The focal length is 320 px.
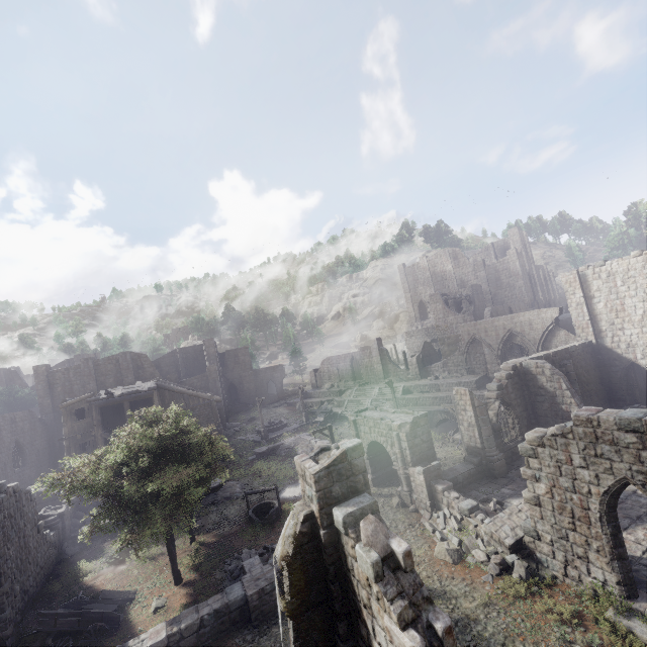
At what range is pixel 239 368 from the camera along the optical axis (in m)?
58.1

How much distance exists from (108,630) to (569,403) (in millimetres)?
26184

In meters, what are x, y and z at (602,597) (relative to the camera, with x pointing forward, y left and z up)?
(10.54, -9.07, -8.94)

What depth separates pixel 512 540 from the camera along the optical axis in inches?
515

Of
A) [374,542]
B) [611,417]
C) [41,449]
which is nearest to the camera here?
[374,542]

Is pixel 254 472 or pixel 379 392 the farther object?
pixel 379 392

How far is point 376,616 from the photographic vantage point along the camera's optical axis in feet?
18.2

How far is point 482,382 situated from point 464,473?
58.7 feet

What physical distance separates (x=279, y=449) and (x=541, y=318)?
1118 inches

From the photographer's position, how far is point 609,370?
26.5 metres

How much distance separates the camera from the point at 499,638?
10.1 m

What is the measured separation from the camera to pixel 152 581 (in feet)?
53.4

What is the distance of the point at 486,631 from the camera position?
412 inches

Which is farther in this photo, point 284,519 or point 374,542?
point 284,519

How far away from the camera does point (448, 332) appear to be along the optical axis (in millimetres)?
49062

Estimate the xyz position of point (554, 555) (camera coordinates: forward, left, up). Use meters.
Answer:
(12.05, -8.61, -8.65)

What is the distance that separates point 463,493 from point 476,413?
4.66 meters

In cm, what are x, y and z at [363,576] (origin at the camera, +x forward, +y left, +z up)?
(579, -71, -453)

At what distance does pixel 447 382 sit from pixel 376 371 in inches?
485

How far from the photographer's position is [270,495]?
2402cm

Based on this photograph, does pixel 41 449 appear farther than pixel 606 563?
Yes

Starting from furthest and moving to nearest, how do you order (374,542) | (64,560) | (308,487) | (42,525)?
1. (64,560)
2. (42,525)
3. (308,487)
4. (374,542)

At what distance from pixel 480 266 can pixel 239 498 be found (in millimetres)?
49366
